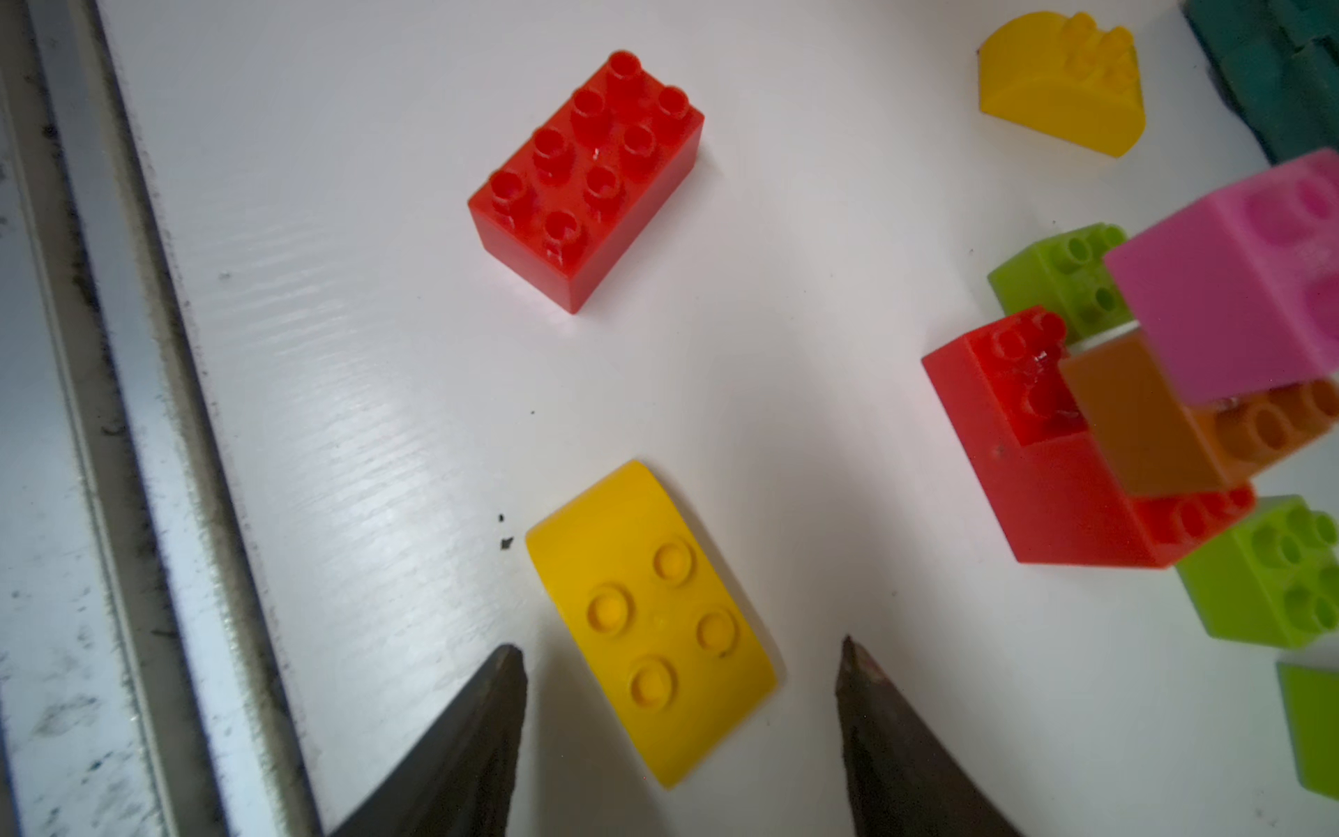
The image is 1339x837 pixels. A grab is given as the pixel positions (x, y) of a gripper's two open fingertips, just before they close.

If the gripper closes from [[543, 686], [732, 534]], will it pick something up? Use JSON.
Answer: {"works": true}

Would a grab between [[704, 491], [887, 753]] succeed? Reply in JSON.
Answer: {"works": false, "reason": "slips"}

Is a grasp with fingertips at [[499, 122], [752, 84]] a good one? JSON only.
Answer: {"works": false, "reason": "slips"}

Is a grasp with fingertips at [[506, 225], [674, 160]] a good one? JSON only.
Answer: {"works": false, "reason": "too_narrow"}

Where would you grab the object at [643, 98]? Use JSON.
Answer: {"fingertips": [[518, 132], [672, 249]]}

